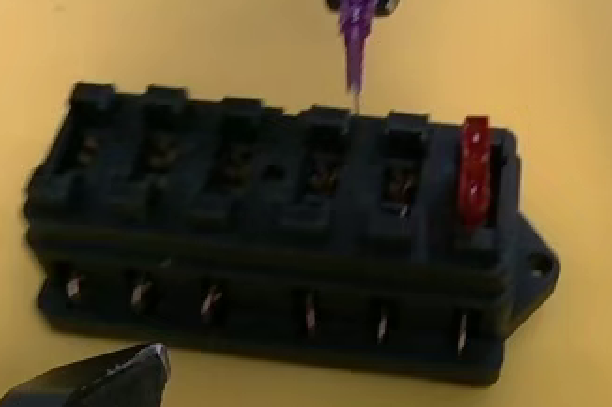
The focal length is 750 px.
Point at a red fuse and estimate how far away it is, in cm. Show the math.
Location: (474, 137)
Edges: (474, 117), (474, 227)
Span in pixels = 227 - 117 = 110 px
Physical span ~ 2.0 cm
Depth = focal length * physical span / span in pixels = 750 * 2.0 / 110 = 13.6 cm
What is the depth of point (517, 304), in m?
0.145
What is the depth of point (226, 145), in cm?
14.6
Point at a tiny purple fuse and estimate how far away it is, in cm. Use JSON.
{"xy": [357, 6], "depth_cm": 11.1}
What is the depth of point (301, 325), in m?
0.142
